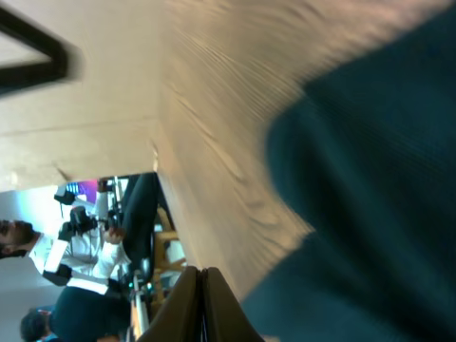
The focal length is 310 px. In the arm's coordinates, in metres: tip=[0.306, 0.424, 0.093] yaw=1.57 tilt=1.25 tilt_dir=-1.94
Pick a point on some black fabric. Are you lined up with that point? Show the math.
Black fabric: at (388, 146)
Spot straight below the gripper: (424, 247)
Error right in the image ≈ -0.019 m
Error up in the image ≈ 0.042 m
Image right, in the arm's axes = (cos(yaw), sin(yaw)) = (cos(1.57), sin(1.57)) = (0.001, 1.000)
Image up, in the arm's axes = (-sin(yaw), cos(yaw)) = (-1.000, 0.001)
Move = error right * image right + error up * image up = -0.019 * (0.001, 1.000) + 0.042 * (-1.000, 0.001) = (-0.042, -0.019) m
Target = tip + move = (0.306, 0.424) + (-0.042, -0.019) = (0.264, 0.405) m
Length of the move = sqrt((-0.042)^2 + (-0.019)^2) = 0.046 m
Lined up (within 0.02 m)? 0.046 >= 0.02, so no
